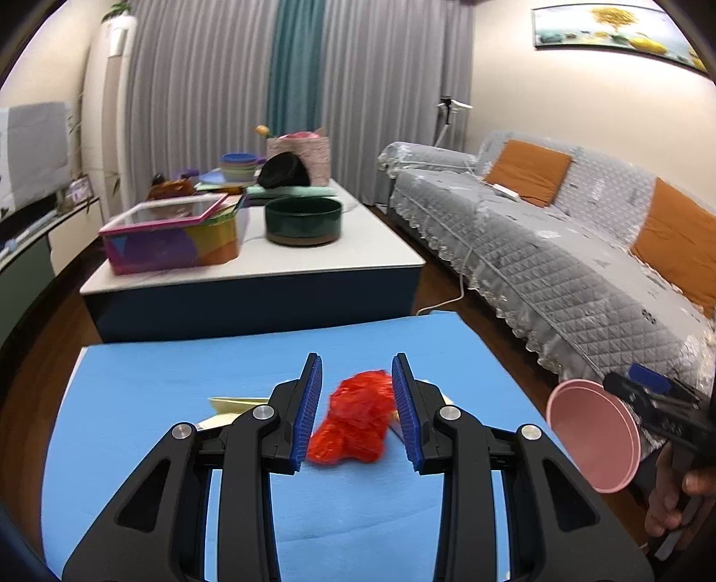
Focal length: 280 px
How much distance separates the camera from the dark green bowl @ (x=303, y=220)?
0.417 metres

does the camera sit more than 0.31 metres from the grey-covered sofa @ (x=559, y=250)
yes

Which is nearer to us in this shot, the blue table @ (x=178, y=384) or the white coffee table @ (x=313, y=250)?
the blue table

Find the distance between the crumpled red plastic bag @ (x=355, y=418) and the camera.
0.213 metres

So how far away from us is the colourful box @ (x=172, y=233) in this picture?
0.322 metres

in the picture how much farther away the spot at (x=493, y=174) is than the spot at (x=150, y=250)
1.105 metres

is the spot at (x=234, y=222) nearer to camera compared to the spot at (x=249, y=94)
yes

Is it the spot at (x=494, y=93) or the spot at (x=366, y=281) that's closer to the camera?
the spot at (x=366, y=281)

